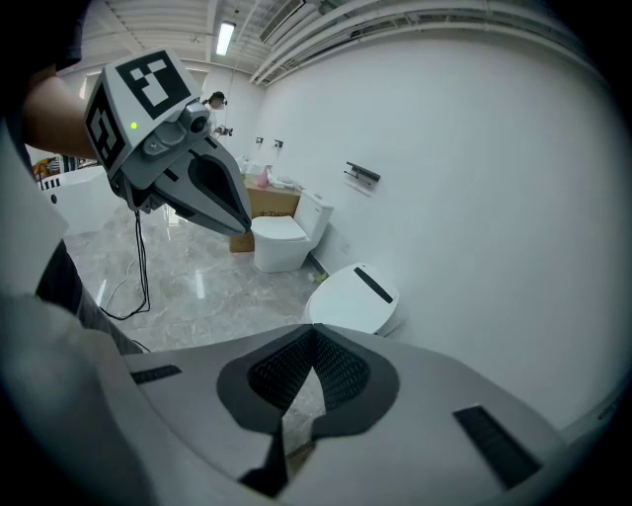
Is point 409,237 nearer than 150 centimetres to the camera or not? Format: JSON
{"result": true}
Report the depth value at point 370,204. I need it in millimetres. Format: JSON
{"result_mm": 1098}
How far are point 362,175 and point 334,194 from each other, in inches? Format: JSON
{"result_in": 13.3}
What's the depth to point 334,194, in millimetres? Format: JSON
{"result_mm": 1370}
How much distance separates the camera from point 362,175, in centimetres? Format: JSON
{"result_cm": 111.2}
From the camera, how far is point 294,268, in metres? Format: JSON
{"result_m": 1.512}
